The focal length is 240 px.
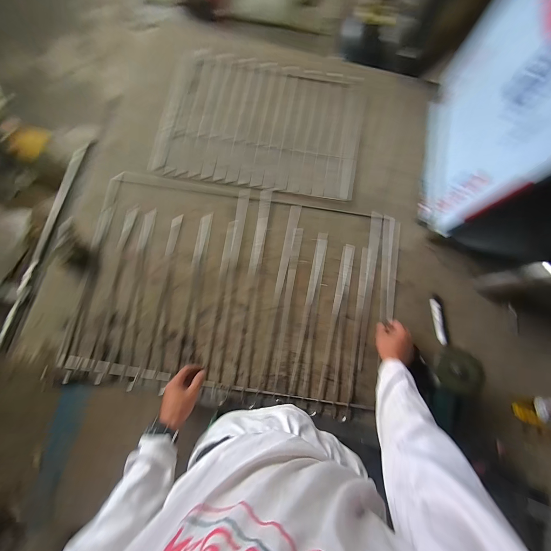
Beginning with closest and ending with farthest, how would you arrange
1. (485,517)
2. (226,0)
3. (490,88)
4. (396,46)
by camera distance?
(485,517), (490,88), (396,46), (226,0)

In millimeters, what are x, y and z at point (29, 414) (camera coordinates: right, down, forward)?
(-1442, 817, 1395)

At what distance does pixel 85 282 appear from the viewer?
26.97 inches

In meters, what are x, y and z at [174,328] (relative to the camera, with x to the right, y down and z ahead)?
(-0.281, 0.148, 0.662)

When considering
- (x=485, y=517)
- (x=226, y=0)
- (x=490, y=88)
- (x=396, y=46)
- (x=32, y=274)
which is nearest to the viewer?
(x=485, y=517)

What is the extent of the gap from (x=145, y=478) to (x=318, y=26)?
1.645 metres

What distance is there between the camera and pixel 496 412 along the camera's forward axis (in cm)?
65.9

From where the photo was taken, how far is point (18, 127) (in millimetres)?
1870

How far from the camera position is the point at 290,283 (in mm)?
692

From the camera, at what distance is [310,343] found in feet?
2.174

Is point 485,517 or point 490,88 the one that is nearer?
point 485,517

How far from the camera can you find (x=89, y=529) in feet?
1.079

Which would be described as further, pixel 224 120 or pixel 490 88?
pixel 224 120

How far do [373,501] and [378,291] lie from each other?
0.474 m

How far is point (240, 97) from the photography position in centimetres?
83.1

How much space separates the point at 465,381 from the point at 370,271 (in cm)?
35.3

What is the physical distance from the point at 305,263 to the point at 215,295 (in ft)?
0.916

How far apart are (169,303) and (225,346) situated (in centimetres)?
20.1

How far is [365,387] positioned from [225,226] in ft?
2.003

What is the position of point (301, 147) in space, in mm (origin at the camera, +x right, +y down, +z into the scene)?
(87, -419, 783)

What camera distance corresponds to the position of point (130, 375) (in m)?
0.641

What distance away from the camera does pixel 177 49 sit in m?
0.877

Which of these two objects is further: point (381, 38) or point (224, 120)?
point (381, 38)
